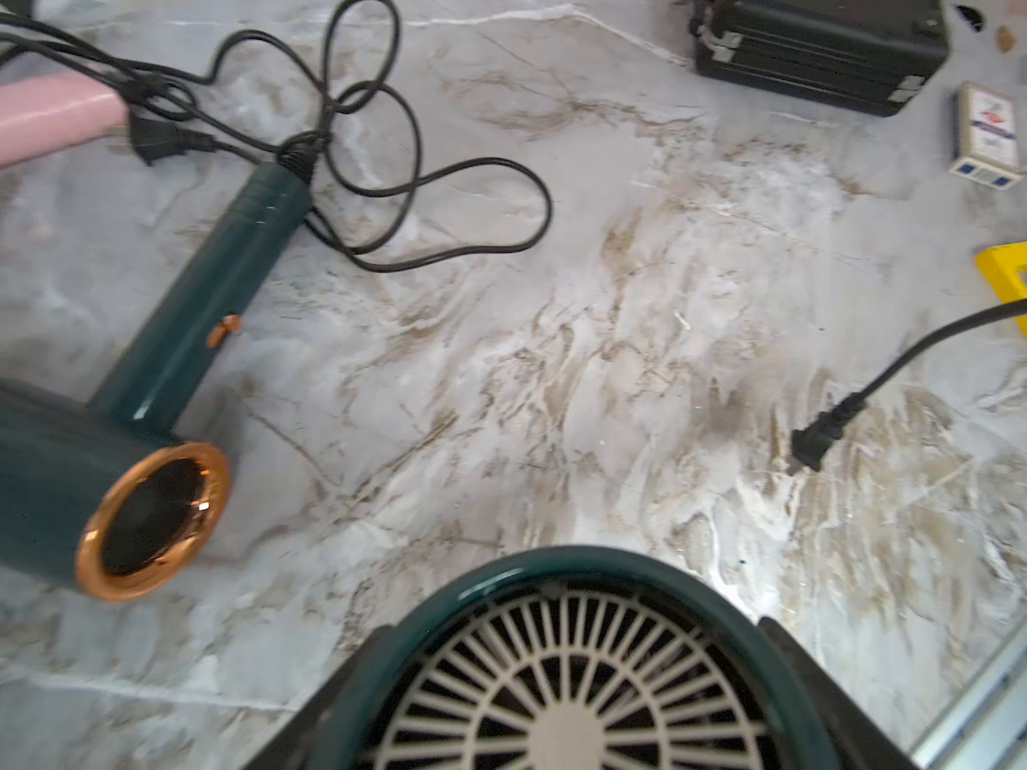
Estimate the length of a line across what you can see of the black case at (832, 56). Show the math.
Physical span: about 20.9 cm
Edges: (695, 56), (946, 56)
Span in the image = 946 - 695 = 251 px
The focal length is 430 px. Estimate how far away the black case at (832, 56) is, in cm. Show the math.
Distance = focal length * physical span / span in the image = 430 * 20.9 / 251 = 35.8 cm
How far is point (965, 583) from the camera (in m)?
0.321
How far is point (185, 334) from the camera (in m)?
0.234
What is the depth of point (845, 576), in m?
0.306
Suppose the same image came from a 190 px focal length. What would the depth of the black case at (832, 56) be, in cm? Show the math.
Distance = focal length * physical span / span in the image = 190 * 20.9 / 251 = 15.8 cm
